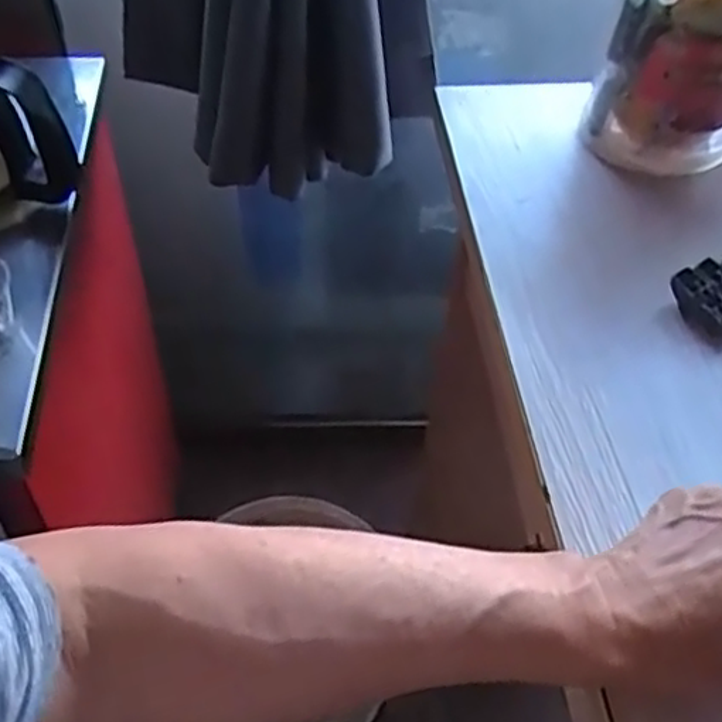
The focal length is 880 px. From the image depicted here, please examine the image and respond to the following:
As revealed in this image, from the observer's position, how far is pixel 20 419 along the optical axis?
542mm

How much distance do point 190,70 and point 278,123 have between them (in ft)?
0.33

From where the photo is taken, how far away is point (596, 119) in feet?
2.09

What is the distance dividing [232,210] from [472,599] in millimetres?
946

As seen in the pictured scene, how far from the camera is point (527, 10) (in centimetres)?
116.0

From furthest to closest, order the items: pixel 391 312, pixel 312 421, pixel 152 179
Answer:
1. pixel 391 312
2. pixel 312 421
3. pixel 152 179

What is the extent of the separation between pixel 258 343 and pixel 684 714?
3.904 ft

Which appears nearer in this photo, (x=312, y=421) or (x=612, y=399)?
(x=612, y=399)

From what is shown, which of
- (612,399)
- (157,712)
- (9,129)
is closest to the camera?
(157,712)

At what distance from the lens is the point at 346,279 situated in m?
1.44

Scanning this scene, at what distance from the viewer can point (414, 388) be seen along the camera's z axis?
1.55 m

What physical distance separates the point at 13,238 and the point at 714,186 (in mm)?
512

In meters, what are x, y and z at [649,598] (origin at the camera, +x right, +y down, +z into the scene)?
(0.122, 0.100, 0.371)

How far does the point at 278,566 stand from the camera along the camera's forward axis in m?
0.36

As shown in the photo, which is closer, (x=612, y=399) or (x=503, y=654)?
(x=503, y=654)

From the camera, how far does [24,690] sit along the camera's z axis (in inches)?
12.16

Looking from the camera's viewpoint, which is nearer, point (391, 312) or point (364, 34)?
point (364, 34)

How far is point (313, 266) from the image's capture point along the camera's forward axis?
141.2cm

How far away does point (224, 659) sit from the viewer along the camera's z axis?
1.148 ft

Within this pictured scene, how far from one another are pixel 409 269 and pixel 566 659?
109.4 cm

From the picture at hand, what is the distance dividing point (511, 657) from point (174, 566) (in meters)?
0.14

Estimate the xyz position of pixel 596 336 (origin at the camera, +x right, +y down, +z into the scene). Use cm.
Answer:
(14.4, -1.5, 53.6)

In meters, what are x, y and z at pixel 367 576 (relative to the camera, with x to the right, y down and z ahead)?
(0.003, 0.090, 0.369)
